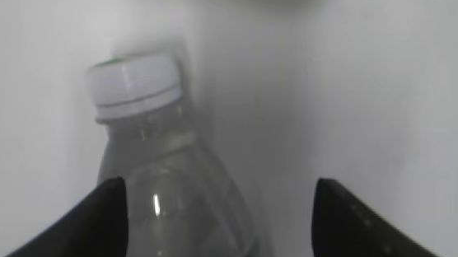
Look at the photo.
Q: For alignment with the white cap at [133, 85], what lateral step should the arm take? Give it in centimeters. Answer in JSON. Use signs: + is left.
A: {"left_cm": 3}
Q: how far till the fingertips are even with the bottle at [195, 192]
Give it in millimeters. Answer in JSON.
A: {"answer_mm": 38}
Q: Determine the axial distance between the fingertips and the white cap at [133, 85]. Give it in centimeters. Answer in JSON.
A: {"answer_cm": 5}
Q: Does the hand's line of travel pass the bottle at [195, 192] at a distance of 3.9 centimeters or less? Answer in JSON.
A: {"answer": true}
